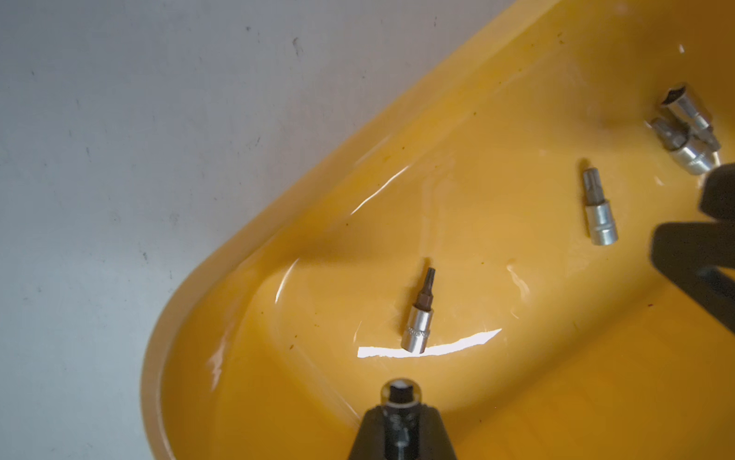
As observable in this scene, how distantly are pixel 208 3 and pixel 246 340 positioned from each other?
0.128m

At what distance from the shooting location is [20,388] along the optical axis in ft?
0.494

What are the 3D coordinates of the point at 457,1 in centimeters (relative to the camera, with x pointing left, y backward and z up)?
(-3.8, -13.0, 9.0)

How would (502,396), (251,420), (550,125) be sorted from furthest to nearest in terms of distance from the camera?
(502,396), (550,125), (251,420)

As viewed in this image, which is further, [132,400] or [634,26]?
[132,400]

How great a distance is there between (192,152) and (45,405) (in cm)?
13.7

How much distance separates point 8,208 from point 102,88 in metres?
0.063

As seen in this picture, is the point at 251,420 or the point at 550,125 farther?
the point at 550,125

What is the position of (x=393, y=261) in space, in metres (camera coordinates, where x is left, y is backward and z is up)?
(-0.013, -0.146, -0.014)

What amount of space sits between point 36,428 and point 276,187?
6.41 inches

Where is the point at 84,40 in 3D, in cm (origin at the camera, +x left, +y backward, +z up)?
(11.0, -12.3, 6.9)

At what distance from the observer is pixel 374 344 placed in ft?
0.505

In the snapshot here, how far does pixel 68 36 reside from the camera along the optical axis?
122 millimetres

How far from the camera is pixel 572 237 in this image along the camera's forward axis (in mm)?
152

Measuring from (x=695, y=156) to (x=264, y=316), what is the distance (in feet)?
0.688

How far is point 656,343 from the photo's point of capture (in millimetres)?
154

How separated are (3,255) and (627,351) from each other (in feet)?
0.971

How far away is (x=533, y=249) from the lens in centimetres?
15.2

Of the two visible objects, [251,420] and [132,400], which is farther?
[132,400]

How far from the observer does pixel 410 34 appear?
13.1cm

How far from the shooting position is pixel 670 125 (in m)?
0.141

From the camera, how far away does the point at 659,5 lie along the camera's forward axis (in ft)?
0.434

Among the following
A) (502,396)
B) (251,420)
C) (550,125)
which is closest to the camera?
(251,420)
